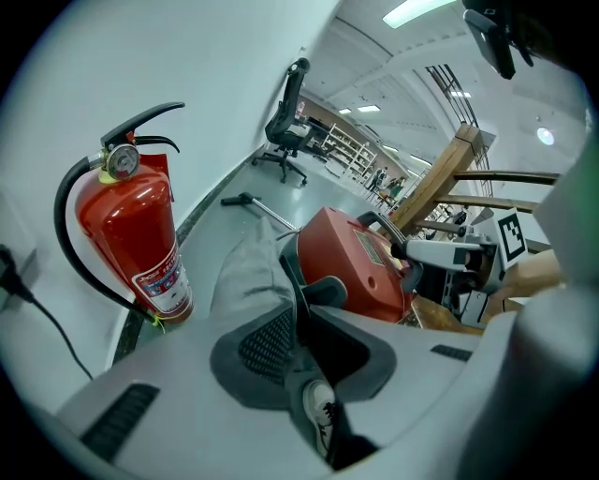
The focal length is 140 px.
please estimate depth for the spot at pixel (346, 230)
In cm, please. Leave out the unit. 17.6
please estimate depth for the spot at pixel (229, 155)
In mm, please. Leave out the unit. 697
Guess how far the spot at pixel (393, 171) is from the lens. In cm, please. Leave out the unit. 457.4
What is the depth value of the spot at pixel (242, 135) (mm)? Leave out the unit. 761
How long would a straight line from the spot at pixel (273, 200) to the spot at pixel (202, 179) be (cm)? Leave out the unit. 58.1
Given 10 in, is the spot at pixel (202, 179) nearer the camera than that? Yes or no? no
